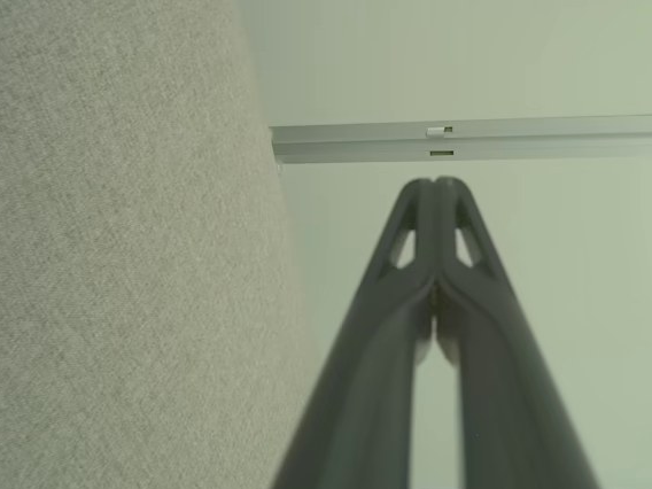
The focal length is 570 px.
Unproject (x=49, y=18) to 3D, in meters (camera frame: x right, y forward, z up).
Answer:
(-0.093, 0.197, 0.076)

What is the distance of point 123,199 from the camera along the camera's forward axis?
0.240 meters

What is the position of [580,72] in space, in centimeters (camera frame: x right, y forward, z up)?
(30.9, 62.8, 20.6)

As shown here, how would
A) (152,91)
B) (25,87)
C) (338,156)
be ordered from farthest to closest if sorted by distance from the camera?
(338,156), (152,91), (25,87)

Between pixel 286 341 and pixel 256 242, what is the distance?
0.304 feet

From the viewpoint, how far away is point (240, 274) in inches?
13.91

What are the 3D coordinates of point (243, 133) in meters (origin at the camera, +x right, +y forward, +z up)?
(-0.050, 0.359, 0.069)

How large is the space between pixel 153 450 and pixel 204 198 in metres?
0.120

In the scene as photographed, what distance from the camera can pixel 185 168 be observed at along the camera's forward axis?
0.945ft

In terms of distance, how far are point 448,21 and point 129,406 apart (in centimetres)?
54.2

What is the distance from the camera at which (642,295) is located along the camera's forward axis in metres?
0.811

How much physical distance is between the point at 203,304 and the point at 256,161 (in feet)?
0.361

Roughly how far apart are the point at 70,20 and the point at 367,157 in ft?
1.900

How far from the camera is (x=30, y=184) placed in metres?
0.193

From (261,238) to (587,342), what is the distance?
2.316 feet

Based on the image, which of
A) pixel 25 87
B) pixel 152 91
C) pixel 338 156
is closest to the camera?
pixel 25 87

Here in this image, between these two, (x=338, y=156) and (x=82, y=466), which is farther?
(x=338, y=156)

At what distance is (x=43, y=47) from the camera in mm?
194

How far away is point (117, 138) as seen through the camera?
0.236 metres

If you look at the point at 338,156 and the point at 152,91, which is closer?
the point at 152,91

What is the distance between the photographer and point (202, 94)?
304 millimetres

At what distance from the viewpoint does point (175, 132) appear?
0.276 meters

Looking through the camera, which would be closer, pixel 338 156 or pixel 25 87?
pixel 25 87
